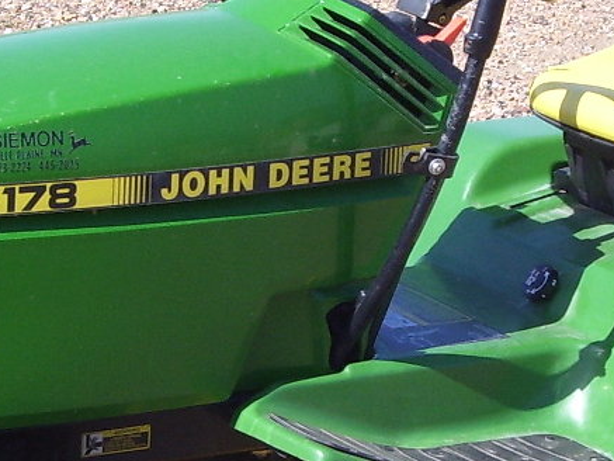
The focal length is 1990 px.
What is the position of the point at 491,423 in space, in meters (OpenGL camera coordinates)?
(0.42, -0.44, -4.56)

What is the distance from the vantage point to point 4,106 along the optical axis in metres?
4.01

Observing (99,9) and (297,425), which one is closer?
(297,425)

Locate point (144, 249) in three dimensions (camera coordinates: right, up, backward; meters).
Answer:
(-0.33, -0.04, -4.09)

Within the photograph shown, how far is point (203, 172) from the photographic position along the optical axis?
13.5ft

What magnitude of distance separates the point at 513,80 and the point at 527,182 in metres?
3.79

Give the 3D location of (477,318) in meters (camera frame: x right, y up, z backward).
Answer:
(0.41, -0.21, -4.84)

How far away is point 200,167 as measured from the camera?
4124 mm

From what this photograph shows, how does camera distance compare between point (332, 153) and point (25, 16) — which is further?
point (25, 16)

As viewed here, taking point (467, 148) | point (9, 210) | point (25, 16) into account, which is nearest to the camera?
point (9, 210)

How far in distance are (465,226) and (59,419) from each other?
4.72 ft

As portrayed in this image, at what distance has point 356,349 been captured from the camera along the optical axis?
4469 mm

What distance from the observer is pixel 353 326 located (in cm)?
438

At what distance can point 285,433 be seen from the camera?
4.15 metres

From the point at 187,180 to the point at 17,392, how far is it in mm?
555

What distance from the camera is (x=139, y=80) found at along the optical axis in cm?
416

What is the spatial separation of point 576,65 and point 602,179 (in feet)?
1.06

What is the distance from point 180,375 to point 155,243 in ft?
1.02

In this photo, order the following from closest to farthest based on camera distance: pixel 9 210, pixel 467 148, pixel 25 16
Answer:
pixel 9 210 < pixel 467 148 < pixel 25 16

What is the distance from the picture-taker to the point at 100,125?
4032mm

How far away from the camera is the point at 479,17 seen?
166 inches

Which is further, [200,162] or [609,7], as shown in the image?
[609,7]

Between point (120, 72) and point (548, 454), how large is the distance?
1277 millimetres
